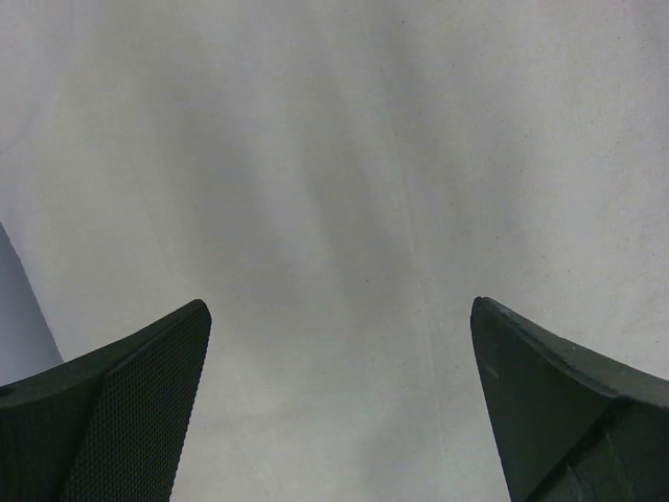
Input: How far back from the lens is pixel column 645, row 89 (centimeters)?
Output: 16.3 cm.
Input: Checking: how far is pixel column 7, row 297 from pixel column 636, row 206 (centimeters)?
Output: 32.1 cm.
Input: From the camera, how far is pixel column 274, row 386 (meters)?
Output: 0.226 m.
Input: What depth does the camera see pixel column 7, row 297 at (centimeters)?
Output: 26.0 cm.
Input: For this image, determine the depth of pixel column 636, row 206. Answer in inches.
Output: 6.8 in.
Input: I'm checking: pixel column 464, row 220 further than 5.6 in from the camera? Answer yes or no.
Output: Yes.
